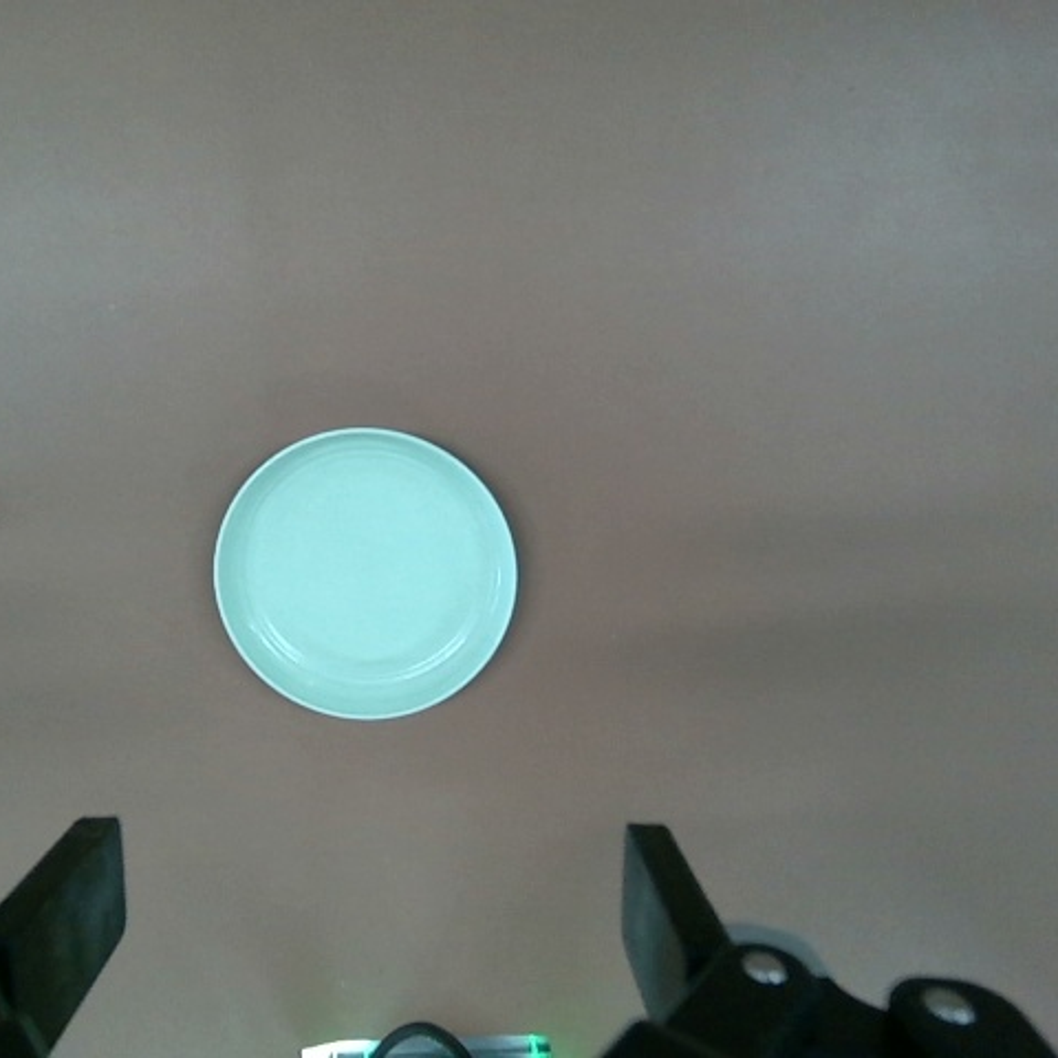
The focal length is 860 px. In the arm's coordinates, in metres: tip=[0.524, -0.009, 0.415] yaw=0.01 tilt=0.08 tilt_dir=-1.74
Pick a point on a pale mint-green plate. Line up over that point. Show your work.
Pale mint-green plate: at (366, 549)
Spot straight below the gripper: (423, 503)
Offset right in the picture ≈ -0.039 m
Offset up in the picture ≈ -0.032 m
Picture right, in the arm's axes = (cos(yaw), sin(yaw)) = (cos(0.01), sin(0.01)) = (1.000, 0.010)
Picture up, in the arm's axes = (-sin(yaw), cos(yaw)) = (-0.010, 1.000)
Move = offset right * picture right + offset up * picture up = -0.039 * (1.000, 0.010) + (-0.032) * (-0.010, 1.000) = (-0.039, -0.032) m
Target = tip + move = (0.524, -0.009) + (-0.039, -0.032) = (0.485, -0.041) m
Length of the move = sqrt((-0.039)^2 + (-0.032)^2) = 0.050 m
Lined up before the move (within 0.02 m)? 0.050 >= 0.02, so no
